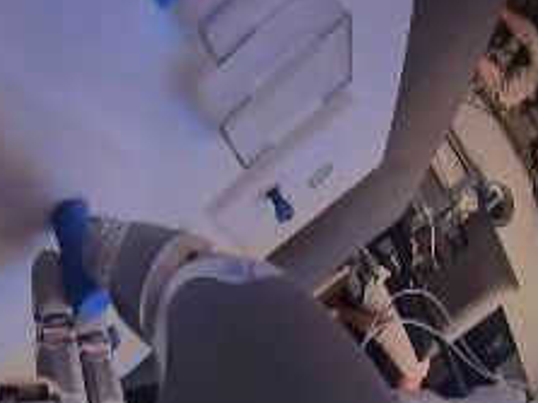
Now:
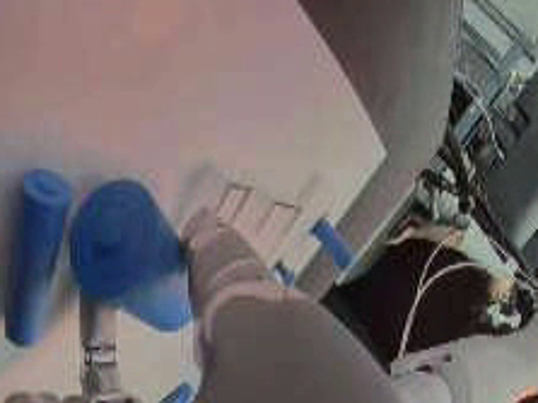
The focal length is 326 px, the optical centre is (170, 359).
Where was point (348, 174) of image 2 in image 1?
[356, 146]
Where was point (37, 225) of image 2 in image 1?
moved
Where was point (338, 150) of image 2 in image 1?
[369, 91]
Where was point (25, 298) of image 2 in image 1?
moved
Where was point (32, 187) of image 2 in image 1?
moved
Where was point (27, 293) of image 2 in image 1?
moved
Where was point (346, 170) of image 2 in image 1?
[359, 133]
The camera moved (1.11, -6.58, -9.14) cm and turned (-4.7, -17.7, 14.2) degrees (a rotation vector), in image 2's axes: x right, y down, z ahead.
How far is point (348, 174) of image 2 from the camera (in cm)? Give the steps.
Same point in image 1: (356, 146)
Lens distortion: too large to triangulate
Depth by eye: about 24.9 cm
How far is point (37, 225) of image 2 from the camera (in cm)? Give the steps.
Same point in image 1: it moved, so can't triangulate
Depth by eye: about 7.9 cm
